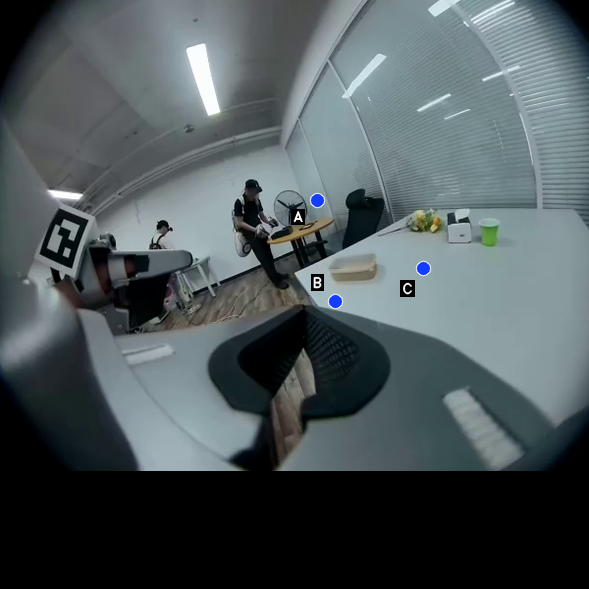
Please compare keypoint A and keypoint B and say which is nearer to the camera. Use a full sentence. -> Of keypoint B and keypoint A, the one nearer the lens is keypoint B.
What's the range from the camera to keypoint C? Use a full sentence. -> The distance between the lens and keypoint C is 0.35 m.
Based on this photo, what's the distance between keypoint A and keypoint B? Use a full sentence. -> Keypoint A and keypoint B are 2.24 m apart.
